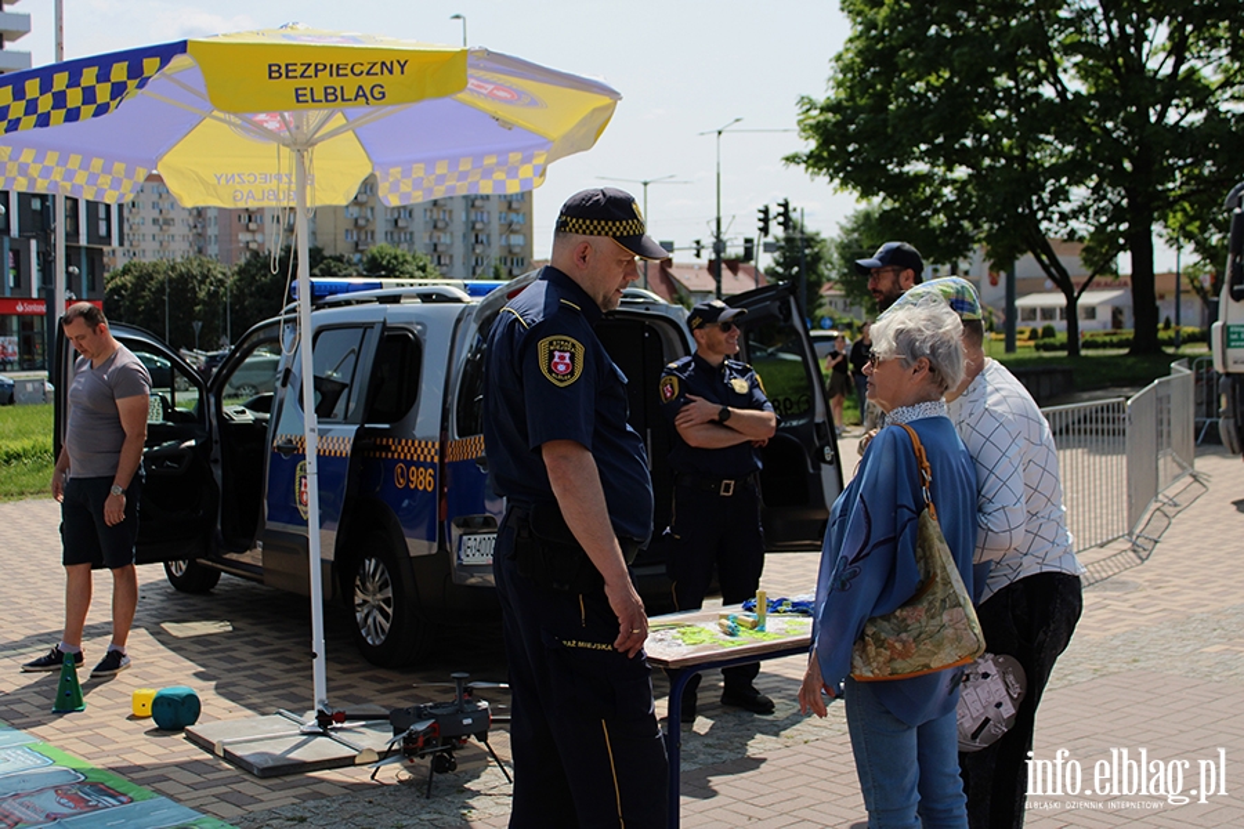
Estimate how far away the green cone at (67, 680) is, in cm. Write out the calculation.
Edges: (75, 655), (64, 713)
Actual size ~ 29.3 cm
Size in the image = sqrt((75 - 64)**2 + (713 - 655)**2) = 59 px
Focal length ~ 1240 px
Depth = focal length * actual size / size in the image = 1240 * 29.3 / 59 = 615.8 cm
